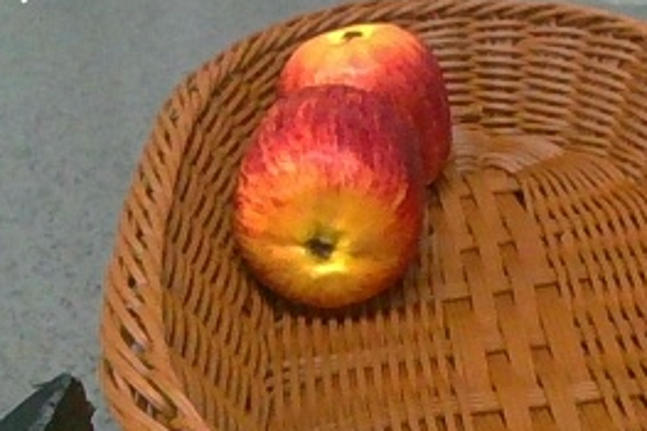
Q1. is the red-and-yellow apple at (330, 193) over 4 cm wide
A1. Yes.

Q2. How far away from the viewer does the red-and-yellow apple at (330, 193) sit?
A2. Around 31.3 cm.

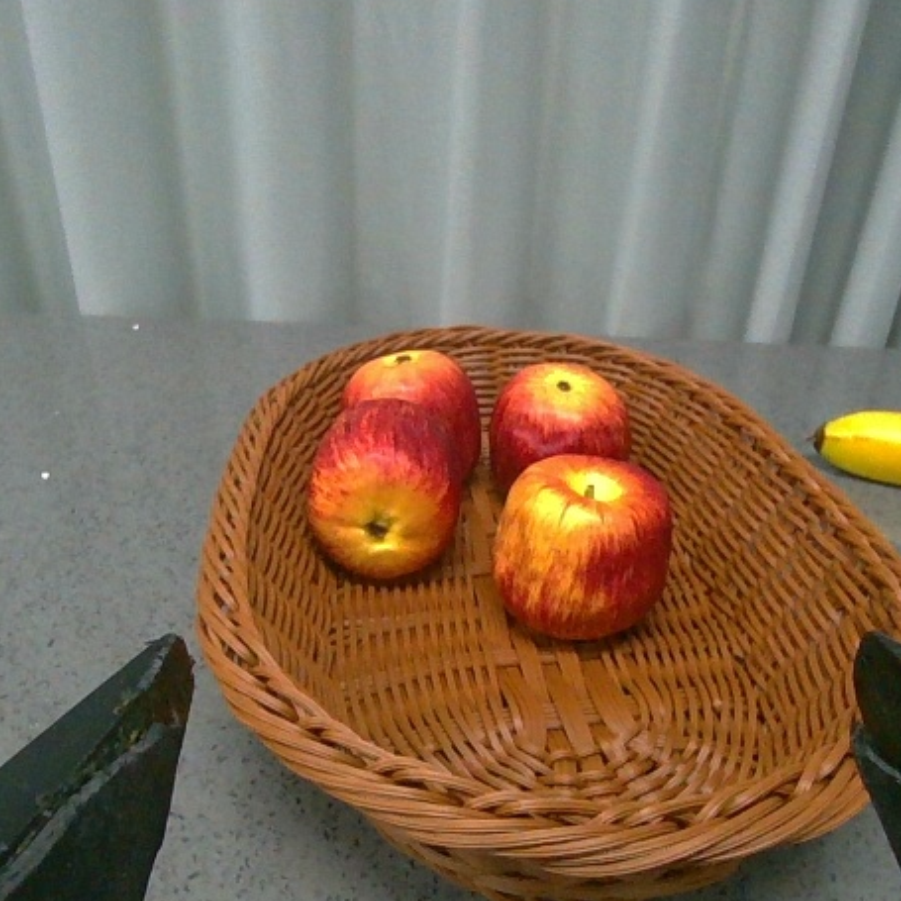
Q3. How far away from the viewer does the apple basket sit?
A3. Around 25.4 cm.

